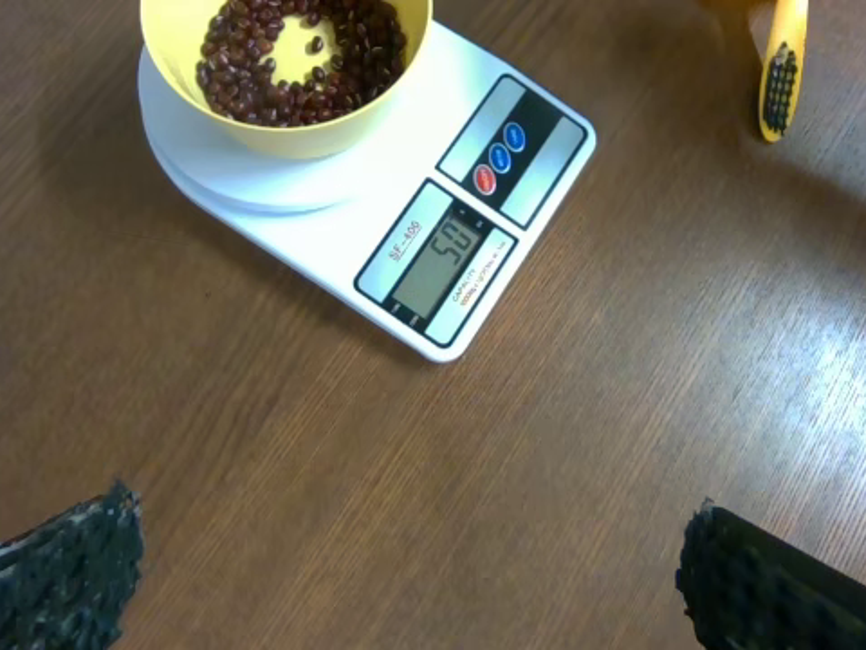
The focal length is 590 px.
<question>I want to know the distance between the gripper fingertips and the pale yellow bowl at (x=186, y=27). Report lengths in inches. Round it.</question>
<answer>10 in</answer>
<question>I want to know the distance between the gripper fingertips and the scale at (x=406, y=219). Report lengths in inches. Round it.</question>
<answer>8 in</answer>
